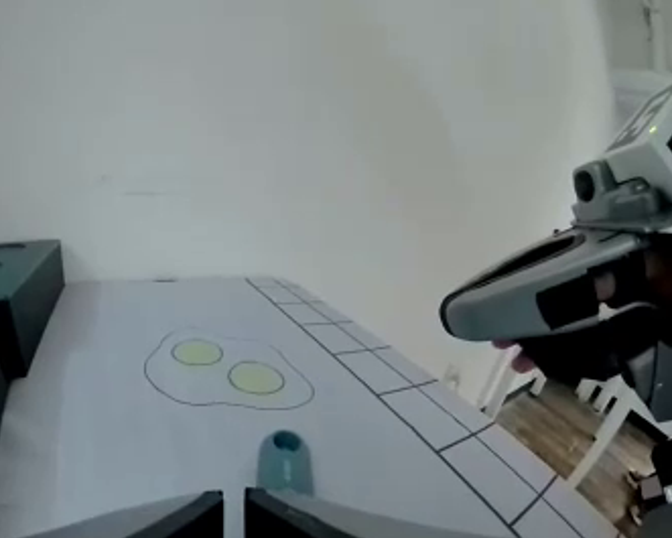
[INFO] pixel 295,135 depth from viewpoint: 48.6 cm
[INFO] pixel 435,417 depth from viewpoint: 24.1 cm
[INFO] pixel 433,283 depth from viewpoint: 79.8 cm
[INFO] pixel 285,459 depth from viewpoint: 13.7 cm
[INFO] pixel 321,423 depth from viewpoint: 19.7 cm
